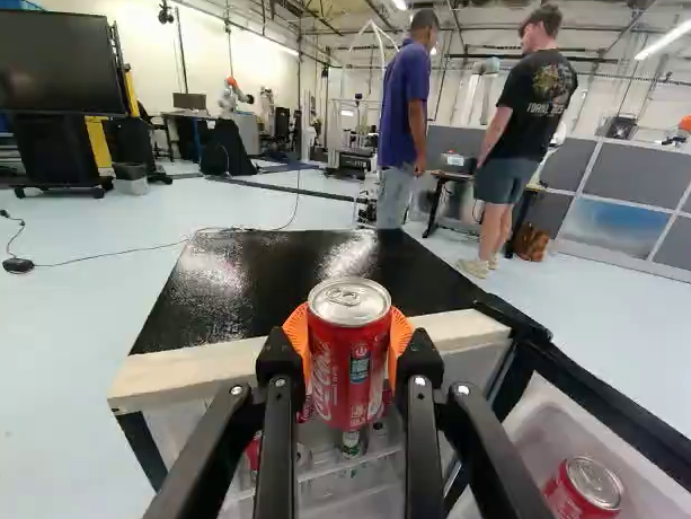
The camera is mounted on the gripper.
Operator: Along the viewing direction, how far away is point <272, 191>? [feet]
Robot: Approximately 15.0 ft.
Operator: Depth reading at the shiny red metal drink can at <348, 378>? [feet]
Robot: Approximately 0.6 ft.
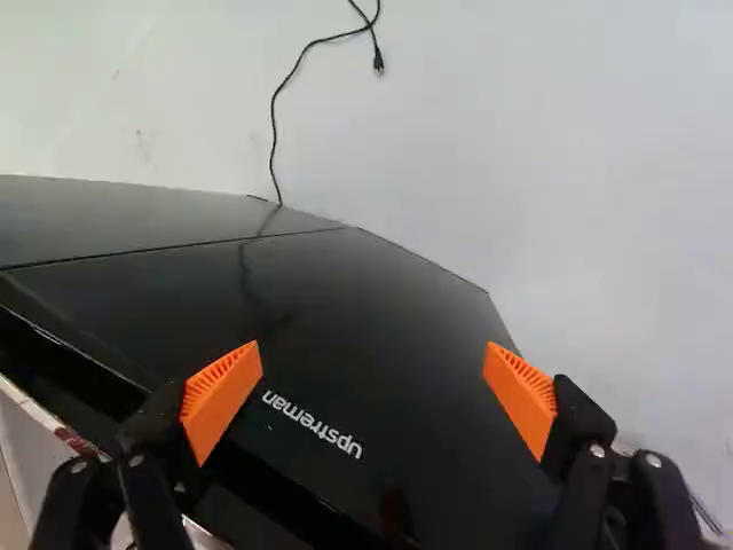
Operator: Along the viewing direction, how far away is point <75, 173>? [feet]
Robot: Approximately 3.9 ft.
Operator: Depth reading at point <76, 170>? [feet]
Robot: Approximately 3.9 ft.
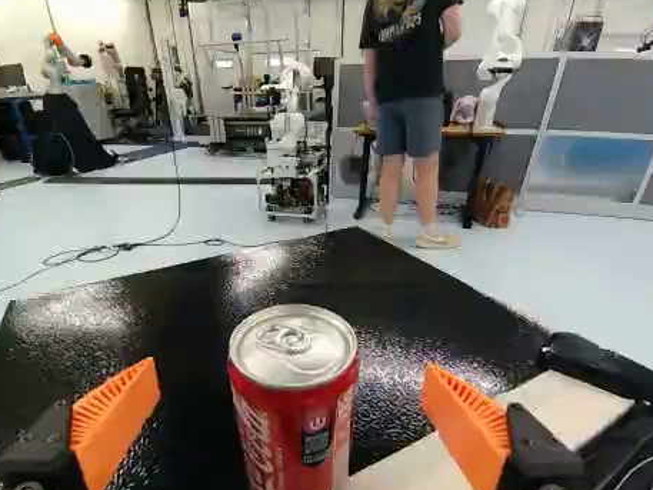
Operator: Along the viewing direction, how far away is the dark printed label at <316, 440>? [feet]
Robot: Approximately 0.4 ft.
Operator: Depth reading at point <106, 167>? [feet]
Robot: Approximately 16.1 ft.
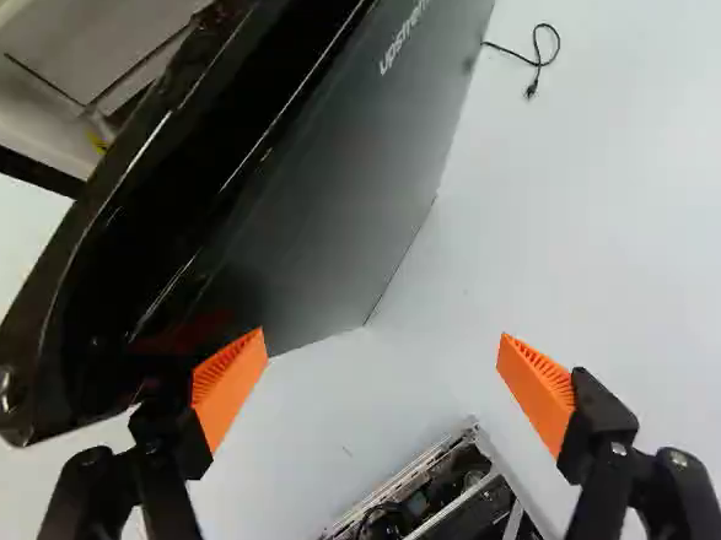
Operator: Along the viewing direction, how far away is point <521, 266>? [feet]
Robot: Approximately 2.8 ft.
Operator: Depth reading at point <688, 102>? [feet]
Robot: Approximately 2.8 ft.
